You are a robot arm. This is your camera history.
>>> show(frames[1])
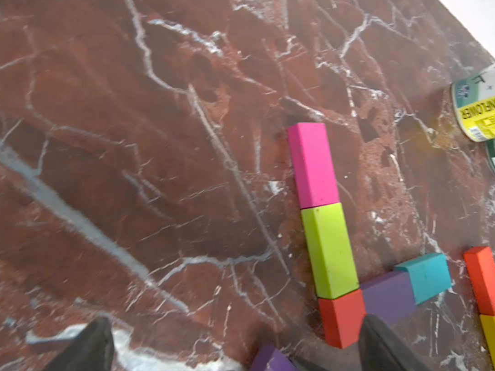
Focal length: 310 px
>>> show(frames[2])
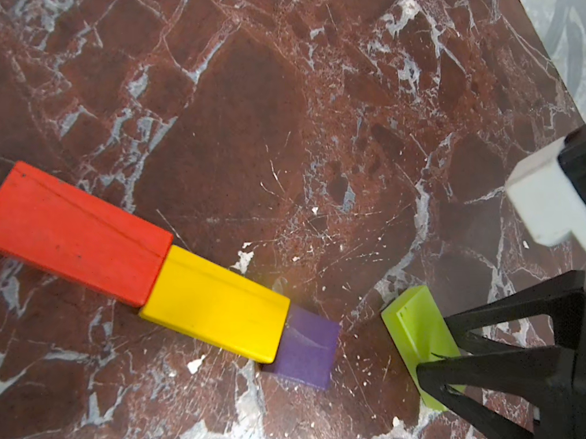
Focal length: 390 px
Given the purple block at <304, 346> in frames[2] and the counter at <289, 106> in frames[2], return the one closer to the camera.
the purple block

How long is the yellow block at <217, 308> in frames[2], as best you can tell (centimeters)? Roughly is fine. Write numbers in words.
six centimetres

